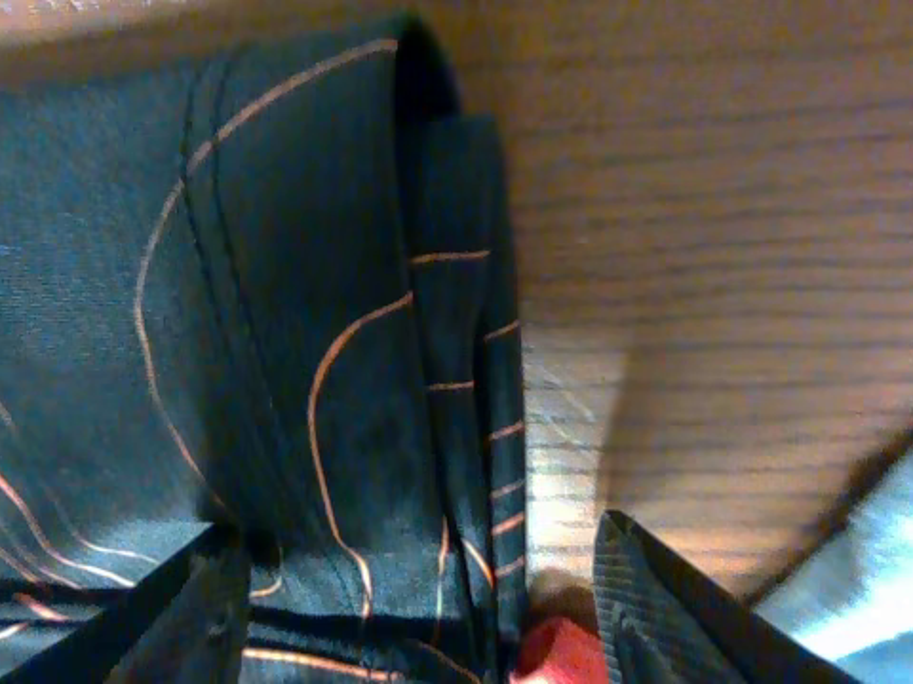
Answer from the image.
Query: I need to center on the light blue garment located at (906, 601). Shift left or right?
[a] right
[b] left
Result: [a]
